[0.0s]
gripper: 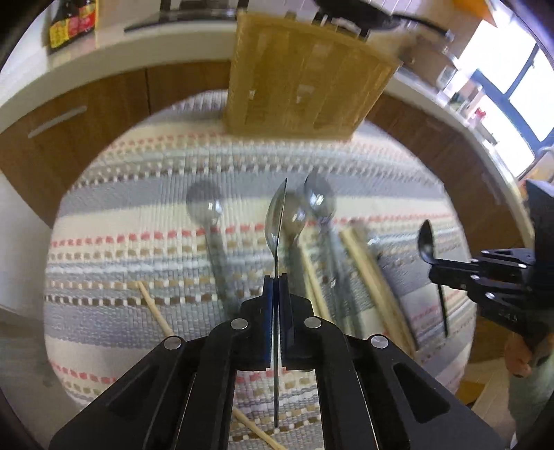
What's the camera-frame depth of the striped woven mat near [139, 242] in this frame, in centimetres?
approx. 15.5 centimetres
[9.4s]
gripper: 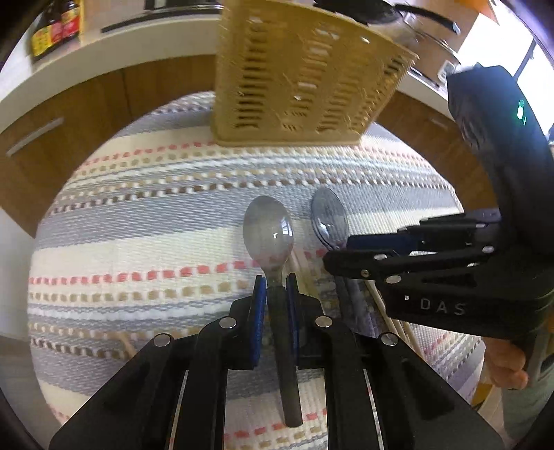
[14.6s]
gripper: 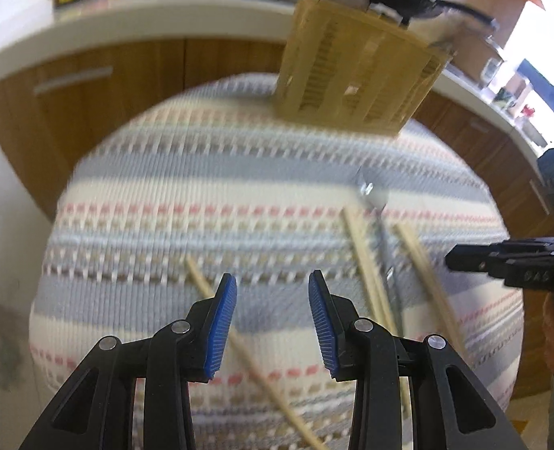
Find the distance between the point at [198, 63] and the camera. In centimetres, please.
approx. 28.3 centimetres
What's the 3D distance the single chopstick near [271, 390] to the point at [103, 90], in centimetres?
approx. 41.1 centimetres
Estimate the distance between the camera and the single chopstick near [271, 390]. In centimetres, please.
approx. 13.5 centimetres
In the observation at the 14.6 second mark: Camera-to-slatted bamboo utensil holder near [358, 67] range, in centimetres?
approx. 20.5 centimetres
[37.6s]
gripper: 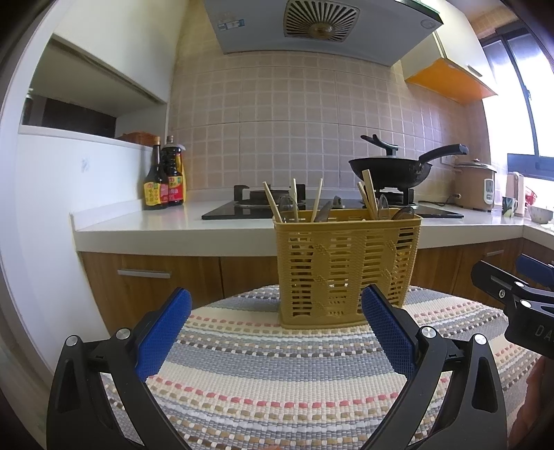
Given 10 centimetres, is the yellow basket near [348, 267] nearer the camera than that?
no
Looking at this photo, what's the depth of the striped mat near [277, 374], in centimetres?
approx. 18.7 centimetres
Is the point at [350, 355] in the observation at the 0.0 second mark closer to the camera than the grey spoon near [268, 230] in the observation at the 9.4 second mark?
yes
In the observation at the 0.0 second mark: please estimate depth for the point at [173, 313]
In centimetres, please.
approx. 14.0 centimetres
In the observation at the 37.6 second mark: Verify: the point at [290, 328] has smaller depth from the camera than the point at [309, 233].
no
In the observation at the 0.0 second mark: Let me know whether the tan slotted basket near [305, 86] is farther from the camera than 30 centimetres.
no
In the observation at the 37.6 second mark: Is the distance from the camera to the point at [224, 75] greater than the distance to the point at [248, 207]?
yes
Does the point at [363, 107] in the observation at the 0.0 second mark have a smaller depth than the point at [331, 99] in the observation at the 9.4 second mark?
no
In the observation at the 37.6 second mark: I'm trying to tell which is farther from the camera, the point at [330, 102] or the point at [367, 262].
the point at [330, 102]
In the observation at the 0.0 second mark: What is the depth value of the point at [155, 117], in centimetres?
approx. 22.0 centimetres
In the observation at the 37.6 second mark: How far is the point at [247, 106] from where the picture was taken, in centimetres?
approx. 84.0 centimetres
